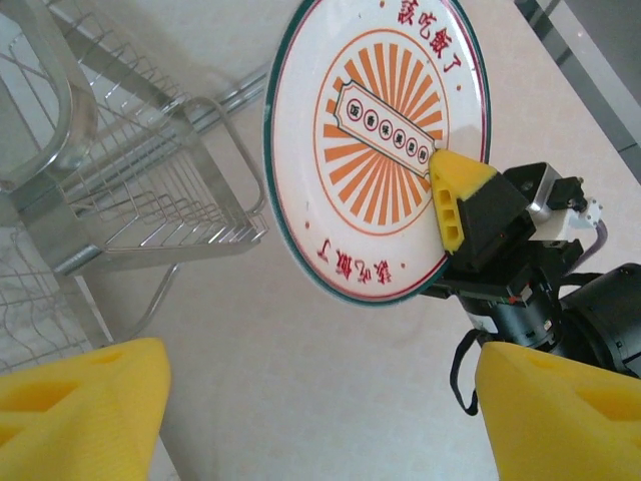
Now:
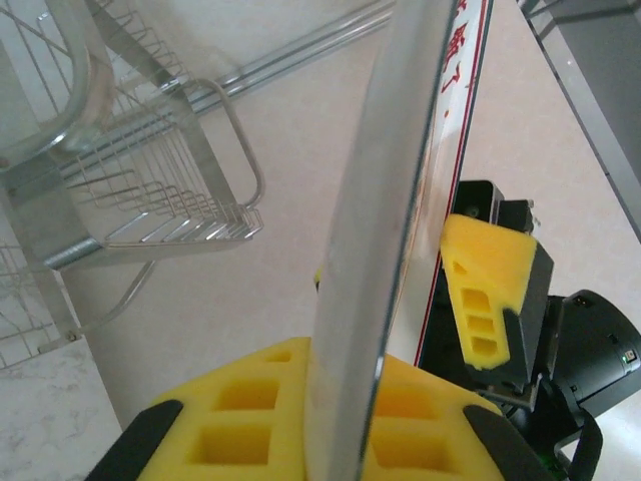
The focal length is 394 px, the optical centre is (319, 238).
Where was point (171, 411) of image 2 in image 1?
on the gripper
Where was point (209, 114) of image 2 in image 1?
[211, 131]
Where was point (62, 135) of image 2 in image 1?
[55, 156]
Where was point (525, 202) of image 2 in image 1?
moved
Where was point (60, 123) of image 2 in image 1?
[53, 146]
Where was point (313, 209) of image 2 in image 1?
hidden
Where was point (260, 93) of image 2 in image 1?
[259, 105]
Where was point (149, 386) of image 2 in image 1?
[182, 394]
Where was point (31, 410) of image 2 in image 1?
hidden
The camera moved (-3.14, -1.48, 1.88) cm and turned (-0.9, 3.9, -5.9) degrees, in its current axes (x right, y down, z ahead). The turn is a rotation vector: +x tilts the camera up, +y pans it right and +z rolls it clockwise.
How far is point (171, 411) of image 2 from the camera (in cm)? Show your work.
Match in image 1: it moves with the camera, so can't triangulate
Estimated depth ≈ 6.2 cm
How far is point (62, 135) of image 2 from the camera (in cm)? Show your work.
Match in image 1: (55, 156)
Lens distortion: small
With the camera's turn undone = (55, 156) rotated by (0.9, -3.9, 5.9) degrees = (24, 116)
Shift in x = 24 − 62 = -38 px
Pixels from centre = 24 − 319 = -295 px
Depth = (focal length × move right − pixels from centre × move ahead) / shift = (394 × (-3.14) − (-295) × 1.88) / (-38) = (-1237.16 − (-554.6)) / (-38) = -682.56 / (-38) = 18.0 cm
